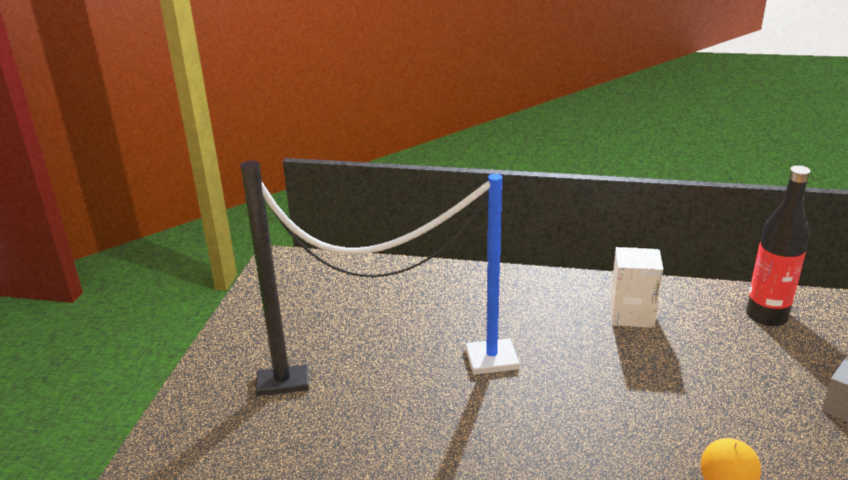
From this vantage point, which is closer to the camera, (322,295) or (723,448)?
(723,448)

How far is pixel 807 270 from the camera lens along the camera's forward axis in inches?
71.69

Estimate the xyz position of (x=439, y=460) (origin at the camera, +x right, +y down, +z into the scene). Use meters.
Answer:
(0.024, 0.335, 1.234)

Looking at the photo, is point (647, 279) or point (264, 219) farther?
point (647, 279)

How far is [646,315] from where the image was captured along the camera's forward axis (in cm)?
149.0

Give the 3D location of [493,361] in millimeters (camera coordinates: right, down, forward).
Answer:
(121, 211, 1409)

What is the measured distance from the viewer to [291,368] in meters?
1.408

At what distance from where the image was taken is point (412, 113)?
421.8 centimetres

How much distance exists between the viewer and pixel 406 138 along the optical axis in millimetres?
4261

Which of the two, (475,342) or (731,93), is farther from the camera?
(731,93)

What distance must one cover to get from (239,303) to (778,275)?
1010 millimetres

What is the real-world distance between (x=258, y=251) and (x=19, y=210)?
209.6 cm

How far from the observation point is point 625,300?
1.480 m

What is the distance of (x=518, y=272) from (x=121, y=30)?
2203 mm

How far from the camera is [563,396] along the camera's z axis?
1349 mm

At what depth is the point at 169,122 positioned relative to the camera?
3427 millimetres

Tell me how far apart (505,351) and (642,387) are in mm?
239

